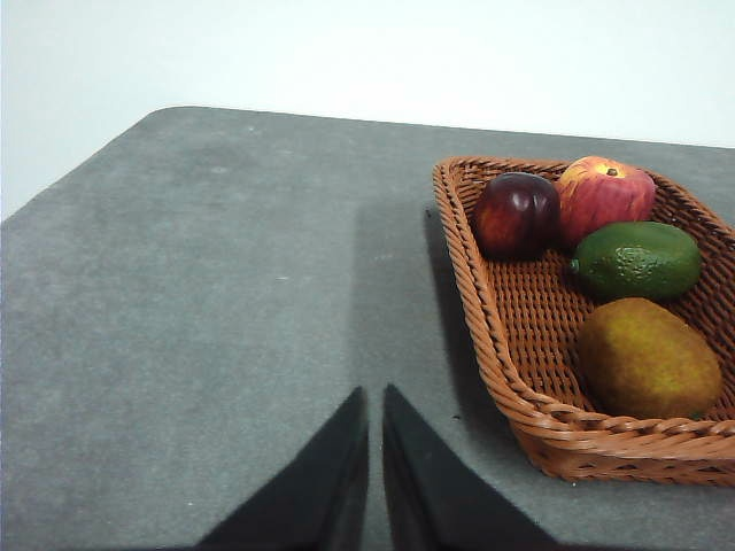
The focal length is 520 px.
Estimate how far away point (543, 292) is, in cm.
36.5
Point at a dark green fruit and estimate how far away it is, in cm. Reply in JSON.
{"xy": [636, 261], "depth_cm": 32.8}
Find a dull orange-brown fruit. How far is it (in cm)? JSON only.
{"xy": [649, 357], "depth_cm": 24.6}
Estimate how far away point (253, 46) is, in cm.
65.9
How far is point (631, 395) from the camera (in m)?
0.246
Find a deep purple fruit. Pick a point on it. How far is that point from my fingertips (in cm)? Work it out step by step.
Where the fingertips would meet: at (380, 401), depth ~ 12.3 cm
Deep purple fruit: at (518, 215), depth ~ 36.5 cm
Forward = object depth - fingertip depth = 36.5 - 12.3 = 24.2 cm
Right of the fingertips ~ 9.9 cm
Down from the fingertips ~ -7.2 cm
Distance = sqrt(forward**2 + right**2 + down**2) = sqrt(24.2**2 + 9.9**2 + (-7.2)**2) = 27.1 cm
